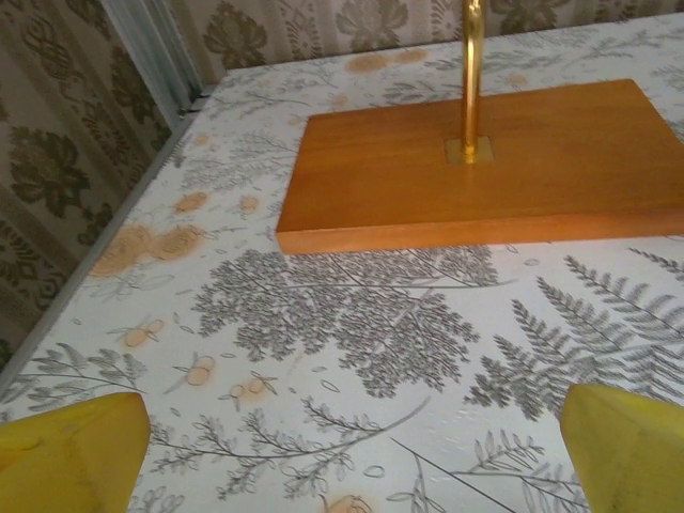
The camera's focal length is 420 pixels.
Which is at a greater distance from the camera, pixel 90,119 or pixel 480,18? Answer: pixel 90,119
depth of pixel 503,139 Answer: 241mm
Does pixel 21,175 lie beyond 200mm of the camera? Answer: yes
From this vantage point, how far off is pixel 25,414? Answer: 196mm
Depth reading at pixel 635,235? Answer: 198mm
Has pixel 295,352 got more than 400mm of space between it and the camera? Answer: no
